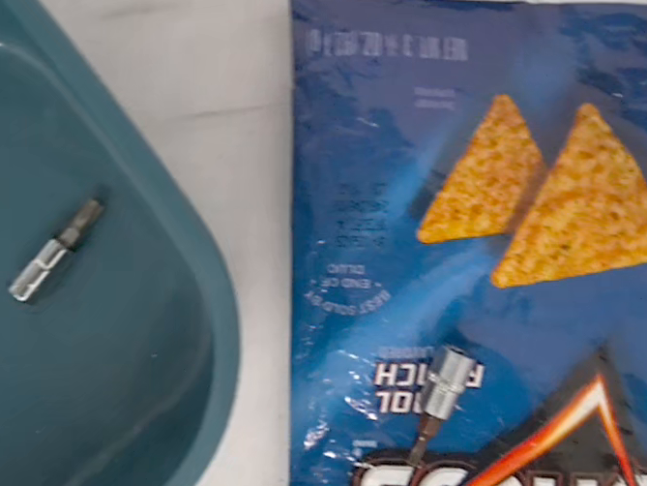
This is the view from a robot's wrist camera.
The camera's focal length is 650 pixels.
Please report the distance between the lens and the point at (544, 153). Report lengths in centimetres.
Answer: 20.1
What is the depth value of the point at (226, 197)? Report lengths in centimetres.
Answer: 21.7
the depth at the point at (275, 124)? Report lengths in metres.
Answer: 0.216
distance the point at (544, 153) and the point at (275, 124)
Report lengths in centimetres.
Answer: 8.6
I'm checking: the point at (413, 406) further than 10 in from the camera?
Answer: no
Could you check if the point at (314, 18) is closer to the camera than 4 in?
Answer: no
